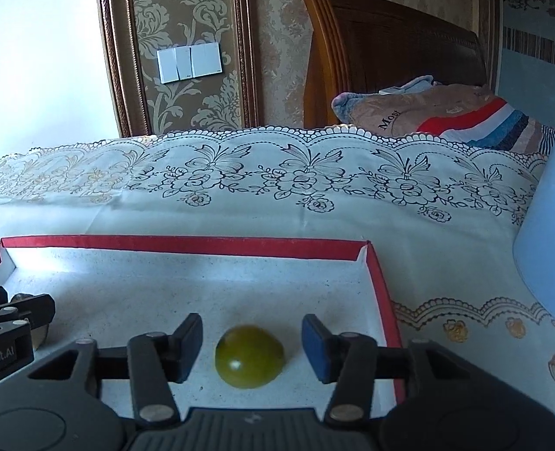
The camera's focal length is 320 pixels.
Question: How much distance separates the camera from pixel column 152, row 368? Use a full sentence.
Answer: The camera depth at pixel column 152, row 368 is 70 mm.

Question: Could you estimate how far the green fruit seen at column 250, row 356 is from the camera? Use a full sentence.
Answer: As far as I can tell, the green fruit seen at column 250, row 356 is 142 mm from the camera.

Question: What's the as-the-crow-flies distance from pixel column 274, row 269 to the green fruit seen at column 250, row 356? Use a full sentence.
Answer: Pixel column 274, row 269 and the green fruit seen at column 250, row 356 are 81 mm apart.

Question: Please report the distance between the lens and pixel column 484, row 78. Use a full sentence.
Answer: The estimated depth of pixel column 484, row 78 from the camera is 1844 mm.

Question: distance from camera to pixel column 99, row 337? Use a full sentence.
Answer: The picture puts pixel column 99, row 337 at a depth of 179 mm.

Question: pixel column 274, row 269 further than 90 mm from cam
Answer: Yes.

